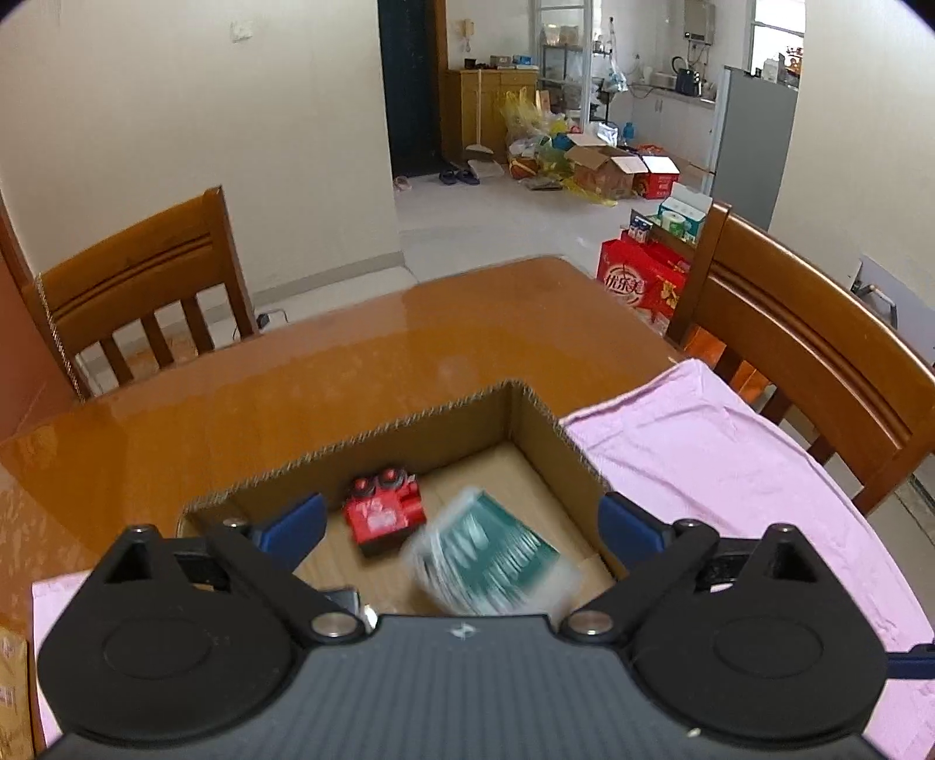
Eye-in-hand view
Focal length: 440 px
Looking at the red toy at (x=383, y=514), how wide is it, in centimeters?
It measures about 5.1 centimeters.
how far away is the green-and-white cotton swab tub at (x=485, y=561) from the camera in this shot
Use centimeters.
21.0 centimeters.
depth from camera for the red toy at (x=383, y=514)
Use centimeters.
Roughly 26.5 centimeters.
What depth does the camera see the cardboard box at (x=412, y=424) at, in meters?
Roughly 0.283 meters from the viewpoint.
